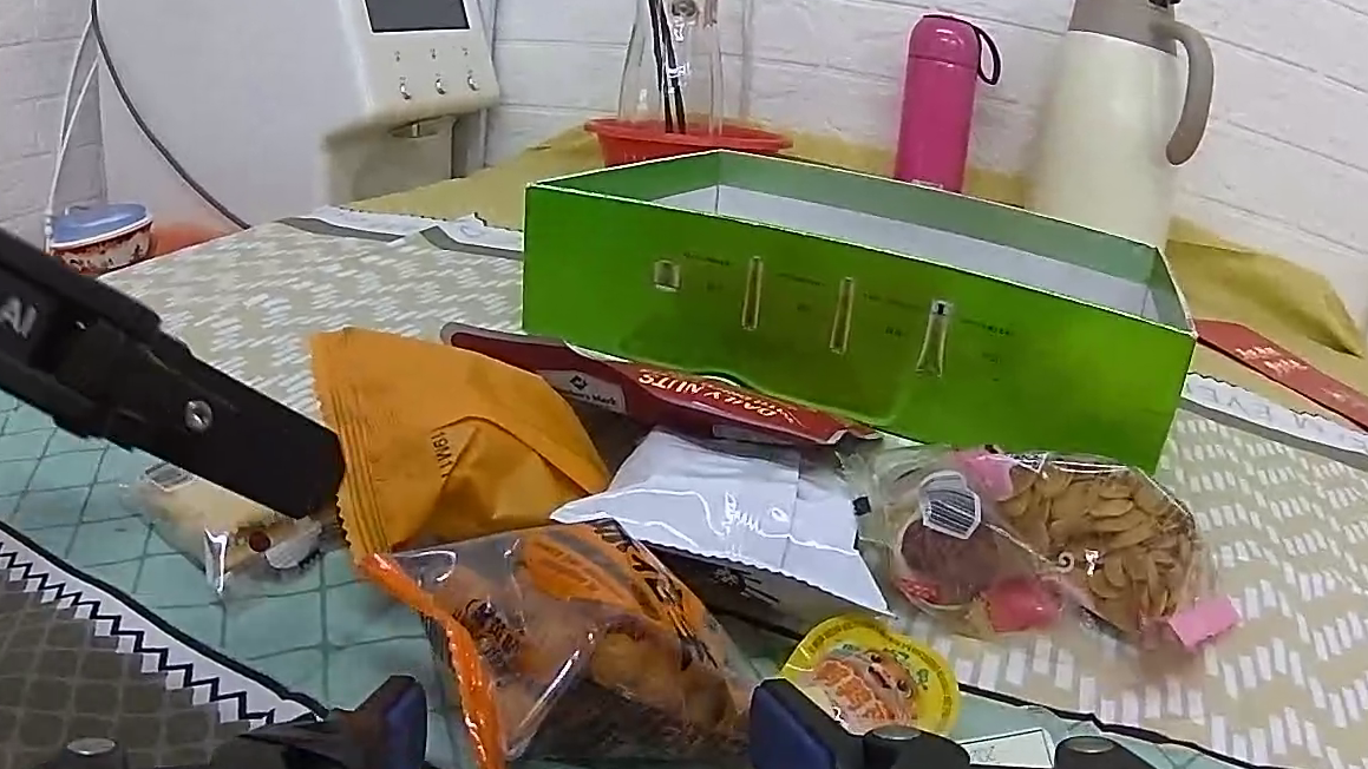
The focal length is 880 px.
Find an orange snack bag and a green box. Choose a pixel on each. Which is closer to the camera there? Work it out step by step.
Orange snack bag: pixel (578, 648), depth ≈ 14.8 cm
Green box: pixel (920, 313), depth ≈ 29.8 cm
Compare the depths: 14.8 < 29.8
Answer: orange snack bag
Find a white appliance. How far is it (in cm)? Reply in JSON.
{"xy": [303, 63], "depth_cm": 74.2}
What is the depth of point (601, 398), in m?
0.274
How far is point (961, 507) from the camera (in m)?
0.206
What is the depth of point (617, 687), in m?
0.153
